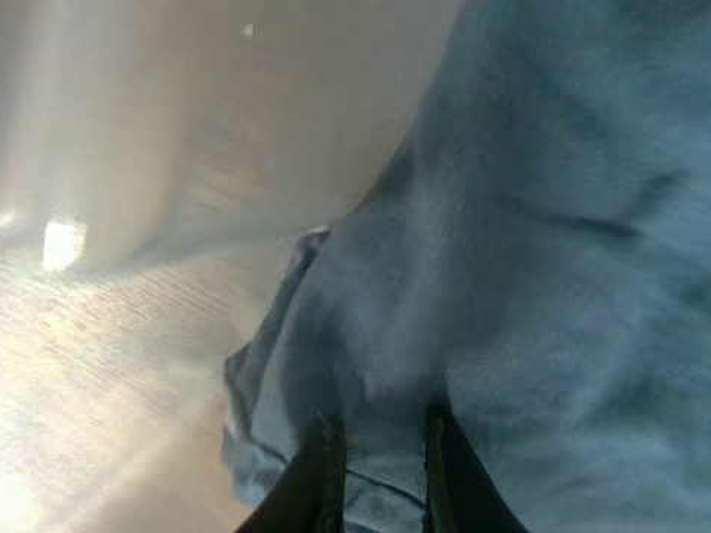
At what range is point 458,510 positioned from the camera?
0.198 feet

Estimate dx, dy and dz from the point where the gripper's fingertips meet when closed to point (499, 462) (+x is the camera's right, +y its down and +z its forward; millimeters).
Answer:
(41, 24, 48)

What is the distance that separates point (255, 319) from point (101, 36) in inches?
3.85

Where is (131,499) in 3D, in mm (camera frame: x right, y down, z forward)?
(-92, 96, 199)

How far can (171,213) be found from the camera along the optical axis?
0.155 meters

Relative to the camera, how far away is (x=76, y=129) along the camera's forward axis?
0.511 ft

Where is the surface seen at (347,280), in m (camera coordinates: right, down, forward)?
(-0.002, 0.004, 0.146)

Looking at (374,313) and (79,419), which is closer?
(374,313)

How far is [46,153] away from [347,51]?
0.108 metres

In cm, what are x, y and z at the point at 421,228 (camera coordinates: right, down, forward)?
(1.9, -1.1, 13.6)

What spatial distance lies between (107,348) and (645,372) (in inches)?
7.06

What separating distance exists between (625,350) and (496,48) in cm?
9.0

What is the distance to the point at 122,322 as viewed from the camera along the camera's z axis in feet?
0.568

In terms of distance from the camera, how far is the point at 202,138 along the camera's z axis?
0.477ft

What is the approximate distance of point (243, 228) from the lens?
5.92 inches

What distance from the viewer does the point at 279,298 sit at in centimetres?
15.4

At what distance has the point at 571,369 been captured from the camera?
0.448ft

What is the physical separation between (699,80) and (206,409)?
178mm

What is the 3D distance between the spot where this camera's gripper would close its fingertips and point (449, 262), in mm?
60

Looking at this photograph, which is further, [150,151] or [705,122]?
[150,151]

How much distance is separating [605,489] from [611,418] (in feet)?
0.072

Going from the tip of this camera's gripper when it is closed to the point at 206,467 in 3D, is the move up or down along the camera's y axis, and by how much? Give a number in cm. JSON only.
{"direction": "down", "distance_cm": 4.1}

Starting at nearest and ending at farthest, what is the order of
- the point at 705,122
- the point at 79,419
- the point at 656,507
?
the point at 705,122
the point at 656,507
the point at 79,419

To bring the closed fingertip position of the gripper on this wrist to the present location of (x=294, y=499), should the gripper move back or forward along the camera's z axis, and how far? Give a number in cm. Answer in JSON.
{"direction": "back", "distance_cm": 3.2}

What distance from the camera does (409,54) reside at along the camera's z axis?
0.123 meters

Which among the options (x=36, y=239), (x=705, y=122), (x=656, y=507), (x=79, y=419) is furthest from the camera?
(x=79, y=419)

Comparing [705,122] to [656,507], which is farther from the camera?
[656,507]
